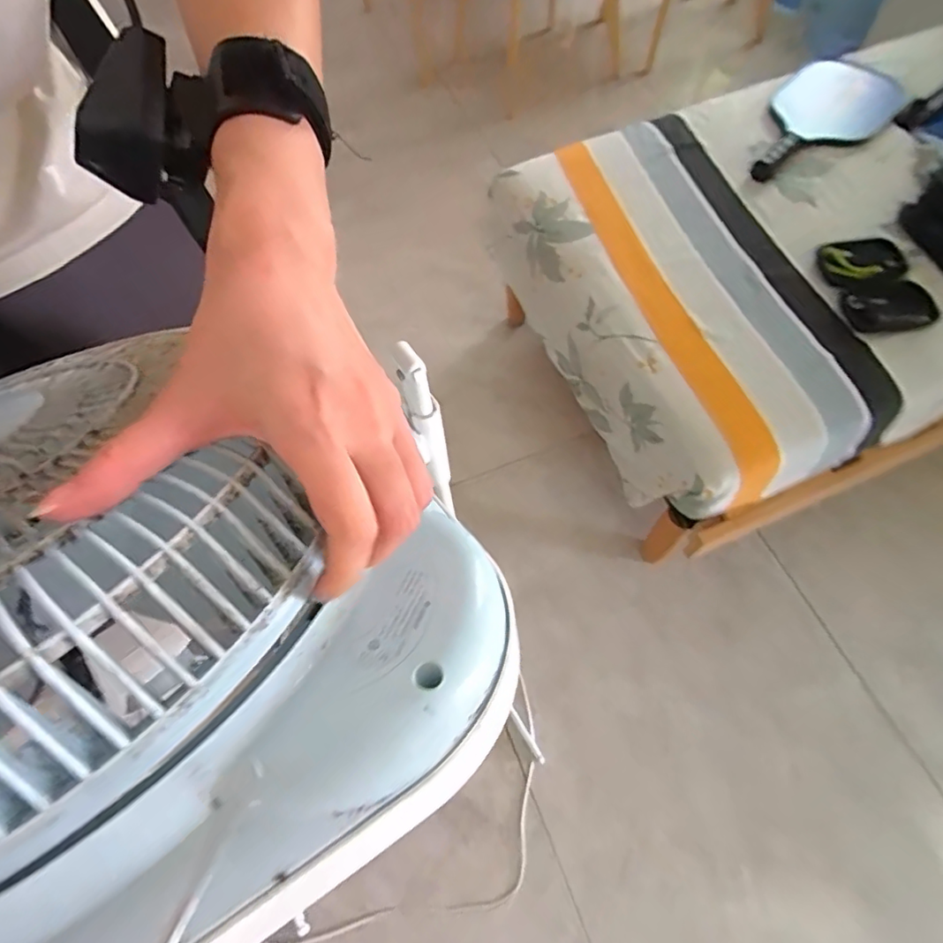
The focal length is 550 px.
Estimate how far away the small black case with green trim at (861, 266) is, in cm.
87.0
